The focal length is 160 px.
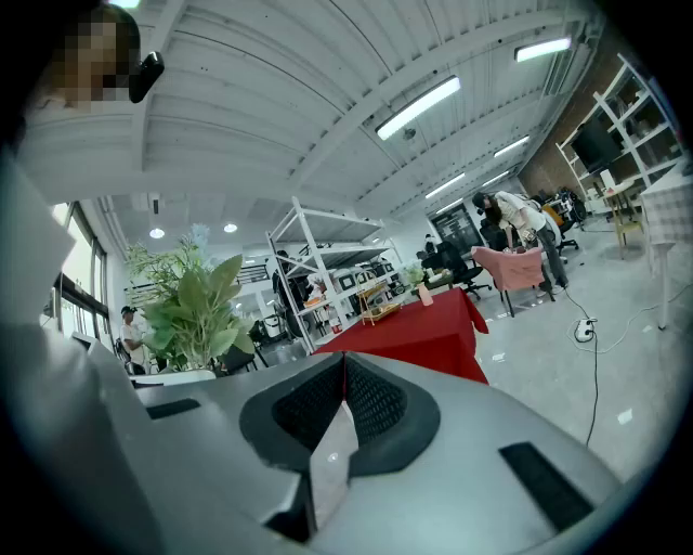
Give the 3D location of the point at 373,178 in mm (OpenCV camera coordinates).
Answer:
(528, -1933, 3038)

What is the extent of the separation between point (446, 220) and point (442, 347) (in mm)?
6411

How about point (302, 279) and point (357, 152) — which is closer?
point (302, 279)

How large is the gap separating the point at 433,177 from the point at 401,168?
60.51 inches

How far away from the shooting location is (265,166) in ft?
5.906

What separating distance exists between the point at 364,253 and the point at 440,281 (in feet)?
3.632

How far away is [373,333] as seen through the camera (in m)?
0.822

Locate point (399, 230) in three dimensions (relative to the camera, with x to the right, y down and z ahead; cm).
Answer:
(187.9, -155.9, 567.1)

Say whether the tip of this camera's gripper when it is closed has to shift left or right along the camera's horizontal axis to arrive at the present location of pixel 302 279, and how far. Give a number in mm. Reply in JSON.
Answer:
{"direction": "left", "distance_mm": 487}

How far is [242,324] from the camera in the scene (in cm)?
19.1

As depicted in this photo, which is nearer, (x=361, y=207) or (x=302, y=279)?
(x=302, y=279)

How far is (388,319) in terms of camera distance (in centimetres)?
95.7

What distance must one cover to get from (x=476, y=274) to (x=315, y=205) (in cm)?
300.4

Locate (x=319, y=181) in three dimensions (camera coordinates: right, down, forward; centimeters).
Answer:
(-46.3, -157.4, 257.5)

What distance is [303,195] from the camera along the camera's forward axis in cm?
249.3

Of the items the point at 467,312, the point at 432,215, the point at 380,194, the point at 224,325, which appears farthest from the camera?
the point at 432,215

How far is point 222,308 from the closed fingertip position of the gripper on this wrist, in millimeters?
148

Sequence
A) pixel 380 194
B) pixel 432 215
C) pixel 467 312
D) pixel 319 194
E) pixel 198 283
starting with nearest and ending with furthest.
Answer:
1. pixel 198 283
2. pixel 467 312
3. pixel 319 194
4. pixel 380 194
5. pixel 432 215

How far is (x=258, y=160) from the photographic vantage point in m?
1.666

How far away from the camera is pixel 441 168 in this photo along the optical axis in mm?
3439

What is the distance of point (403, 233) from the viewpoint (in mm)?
5646

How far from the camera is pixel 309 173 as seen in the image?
2.023 m

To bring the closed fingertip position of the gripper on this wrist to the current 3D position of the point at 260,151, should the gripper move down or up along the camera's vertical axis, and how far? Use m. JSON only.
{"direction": "up", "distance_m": 1.511}

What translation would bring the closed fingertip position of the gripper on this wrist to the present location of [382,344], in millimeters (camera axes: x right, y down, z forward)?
(151, 232, 516)

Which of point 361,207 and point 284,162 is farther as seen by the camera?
point 361,207

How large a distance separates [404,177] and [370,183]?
818 mm

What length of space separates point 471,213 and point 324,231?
5.867 meters
